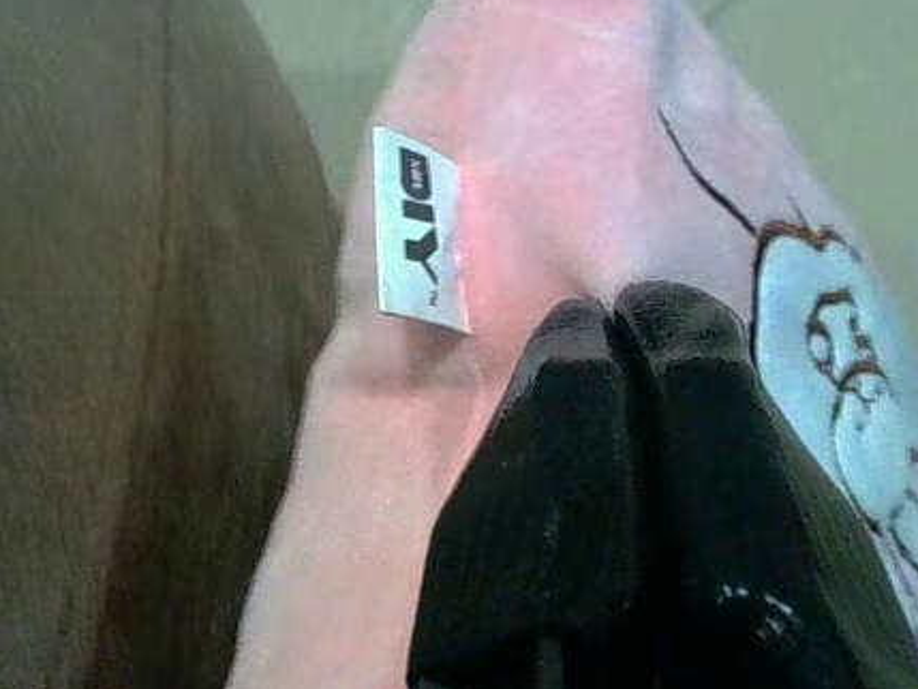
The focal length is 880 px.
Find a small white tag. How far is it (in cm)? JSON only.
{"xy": [411, 176], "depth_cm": 14.0}
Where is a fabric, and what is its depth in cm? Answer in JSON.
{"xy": [99, 240], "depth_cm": 18.4}
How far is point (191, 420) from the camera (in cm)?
19.6
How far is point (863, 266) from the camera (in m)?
0.161
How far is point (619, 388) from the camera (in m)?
0.074
